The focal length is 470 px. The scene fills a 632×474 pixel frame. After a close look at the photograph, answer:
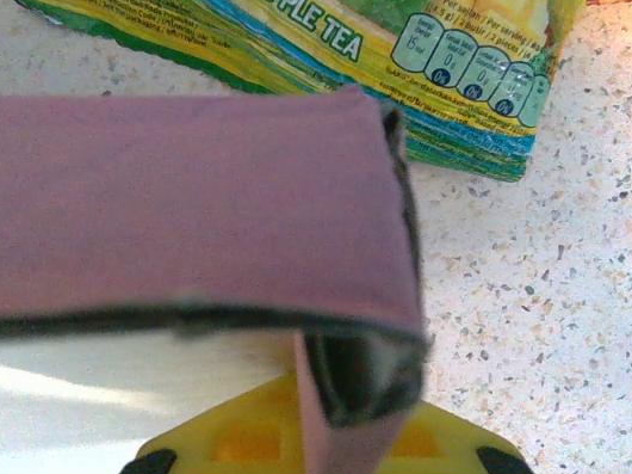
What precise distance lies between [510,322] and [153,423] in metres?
0.110

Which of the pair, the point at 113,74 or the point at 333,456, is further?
the point at 113,74

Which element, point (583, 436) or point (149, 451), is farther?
point (583, 436)

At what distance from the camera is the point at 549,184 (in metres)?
0.143

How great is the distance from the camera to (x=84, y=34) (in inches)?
4.72

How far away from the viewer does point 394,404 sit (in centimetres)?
7.6

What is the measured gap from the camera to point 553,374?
0.489 feet

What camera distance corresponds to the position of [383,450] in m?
0.072

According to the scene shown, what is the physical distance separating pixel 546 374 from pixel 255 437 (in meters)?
0.113

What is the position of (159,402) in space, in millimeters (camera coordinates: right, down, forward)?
(-44, 46, 131)

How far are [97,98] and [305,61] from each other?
0.056 meters

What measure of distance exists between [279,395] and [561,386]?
11.1 centimetres

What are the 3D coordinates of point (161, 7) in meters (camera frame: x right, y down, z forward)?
(-0.038, -0.056, 0.112)

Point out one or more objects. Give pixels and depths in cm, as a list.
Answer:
- green tea packet (293, 17): 10.7 cm

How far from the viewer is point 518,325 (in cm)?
14.6

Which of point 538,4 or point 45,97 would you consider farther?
point 45,97

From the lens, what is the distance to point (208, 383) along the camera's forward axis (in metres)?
0.130

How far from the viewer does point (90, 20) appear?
0.386 feet
